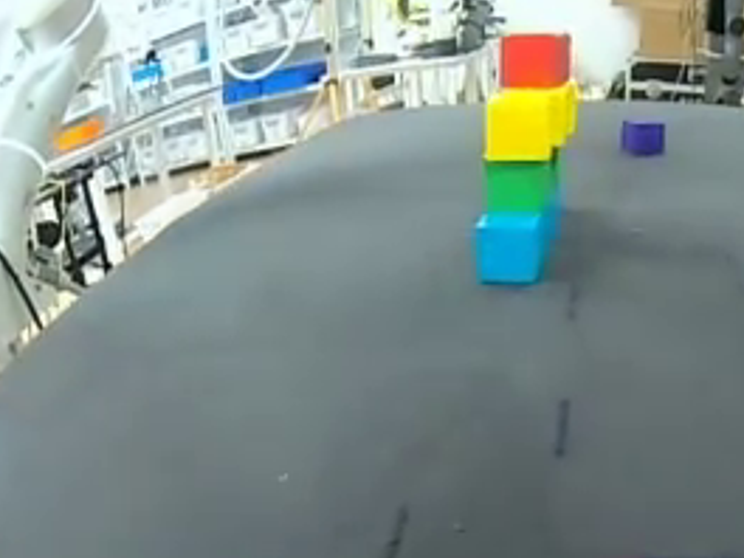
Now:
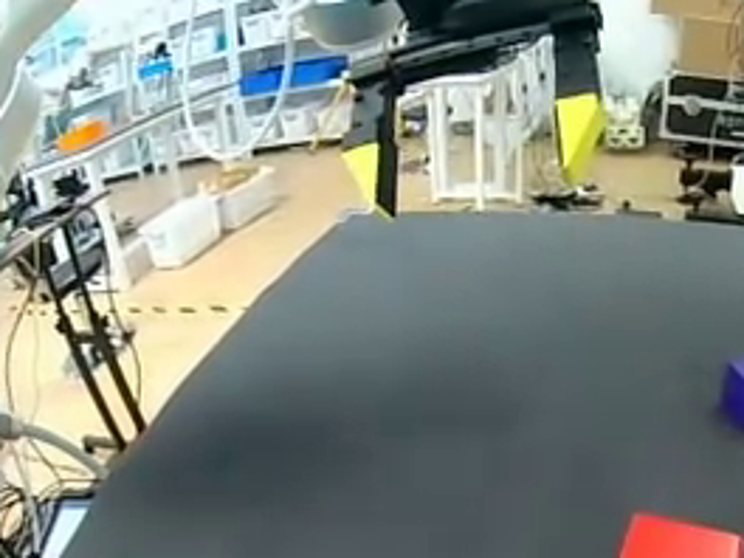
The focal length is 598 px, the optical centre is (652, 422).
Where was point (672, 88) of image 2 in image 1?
[633, 75]
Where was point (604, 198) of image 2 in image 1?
hidden
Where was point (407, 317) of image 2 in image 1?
[403, 139]
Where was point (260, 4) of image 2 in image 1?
[240, 15]
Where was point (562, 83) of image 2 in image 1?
out of view
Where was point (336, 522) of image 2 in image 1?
[351, 197]
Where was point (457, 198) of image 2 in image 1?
hidden
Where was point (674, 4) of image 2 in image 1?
out of view
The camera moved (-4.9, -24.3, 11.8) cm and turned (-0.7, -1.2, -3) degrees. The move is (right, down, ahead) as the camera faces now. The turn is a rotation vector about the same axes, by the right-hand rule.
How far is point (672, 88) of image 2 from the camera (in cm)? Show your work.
Same point in image 1: (633, 75)
Lens distortion: too large to triangulate
Estimated depth: about 319.7 cm
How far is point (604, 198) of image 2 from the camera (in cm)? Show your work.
Same point in image 1: hidden, so can't triangulate
Estimated depth: about 281.7 cm
